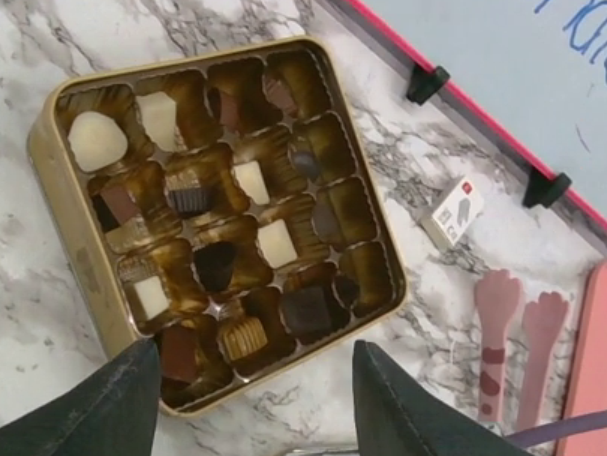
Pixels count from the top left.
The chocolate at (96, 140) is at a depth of 346 mm.
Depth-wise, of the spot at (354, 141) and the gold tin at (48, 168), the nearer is the gold tin at (48, 168).
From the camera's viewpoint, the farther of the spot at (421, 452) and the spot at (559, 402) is the spot at (559, 402).
